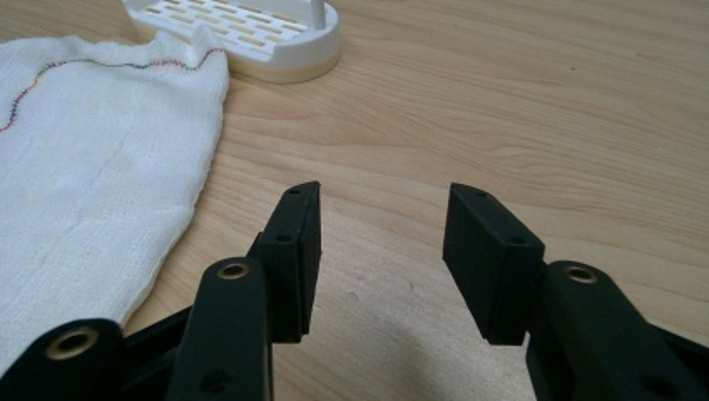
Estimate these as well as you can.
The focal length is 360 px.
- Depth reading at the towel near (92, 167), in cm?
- 17.1 centimeters
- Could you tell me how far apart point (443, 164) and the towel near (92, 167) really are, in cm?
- 16.9 centimeters
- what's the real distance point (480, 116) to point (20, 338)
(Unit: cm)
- 22.4 centimeters
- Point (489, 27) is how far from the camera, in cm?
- 26.8 centimeters
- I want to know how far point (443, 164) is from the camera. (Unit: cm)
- 18.0 centimeters
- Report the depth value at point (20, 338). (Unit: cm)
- 12.6 centimeters
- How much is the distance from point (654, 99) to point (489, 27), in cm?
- 11.7 centimeters
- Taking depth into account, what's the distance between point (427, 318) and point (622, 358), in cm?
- 8.6 centimeters
